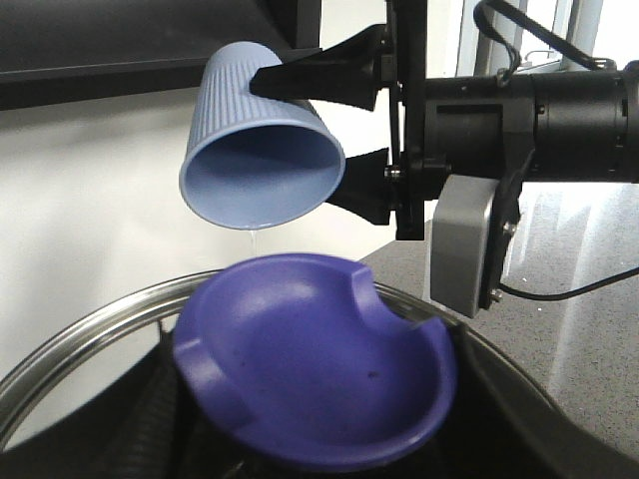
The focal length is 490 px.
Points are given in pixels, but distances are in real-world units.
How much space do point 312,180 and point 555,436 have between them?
0.780ft

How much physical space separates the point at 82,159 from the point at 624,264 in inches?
29.12

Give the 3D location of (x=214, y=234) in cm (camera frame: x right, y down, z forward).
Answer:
(-11.3, 1.5, 52.4)

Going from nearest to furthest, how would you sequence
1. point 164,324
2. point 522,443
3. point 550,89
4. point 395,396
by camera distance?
point 522,443
point 395,396
point 164,324
point 550,89

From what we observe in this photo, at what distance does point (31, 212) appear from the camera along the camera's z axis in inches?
15.09

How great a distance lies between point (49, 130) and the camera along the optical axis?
375 millimetres

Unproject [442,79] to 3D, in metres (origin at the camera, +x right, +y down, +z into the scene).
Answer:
(0.061, -0.070, 0.247)

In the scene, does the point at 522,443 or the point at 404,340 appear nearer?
the point at 522,443

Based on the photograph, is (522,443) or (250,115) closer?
(522,443)

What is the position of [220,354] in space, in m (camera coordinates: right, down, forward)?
(-0.019, 0.026, 0.094)

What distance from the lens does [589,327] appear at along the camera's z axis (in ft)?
1.97

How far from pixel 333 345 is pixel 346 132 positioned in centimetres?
56.2

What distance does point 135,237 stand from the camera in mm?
456

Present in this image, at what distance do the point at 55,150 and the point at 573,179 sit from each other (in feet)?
1.18

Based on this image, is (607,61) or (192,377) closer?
(192,377)

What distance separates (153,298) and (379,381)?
0.430 feet

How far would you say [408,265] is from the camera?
2.402 ft

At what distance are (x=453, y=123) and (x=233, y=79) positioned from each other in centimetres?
12.5

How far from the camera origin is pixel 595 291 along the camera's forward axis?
2.214 feet

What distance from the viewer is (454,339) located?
96 millimetres

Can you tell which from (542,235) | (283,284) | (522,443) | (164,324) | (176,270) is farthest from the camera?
(542,235)

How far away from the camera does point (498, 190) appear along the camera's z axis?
0.644ft

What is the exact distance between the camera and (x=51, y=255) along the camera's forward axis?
404mm
